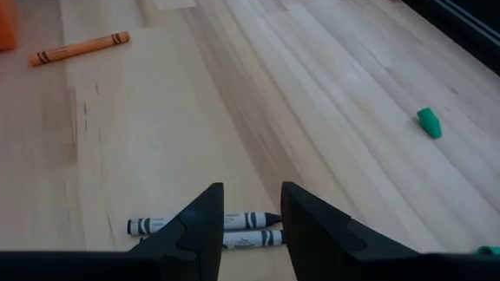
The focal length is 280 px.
Operator: Would a right-to-left scan of this photo reach the silvery grey crayon @ 250,219 before the orange crayon @ 53,55?
A: no
B: yes
Robot: B
Operator: Sweeping the orange crayon @ 53,55 farther from the silvery grey crayon @ 250,219: fingers go on which side of the orange crayon @ 53,55, left or right, in the camera view?
A: left
B: right
Robot: B
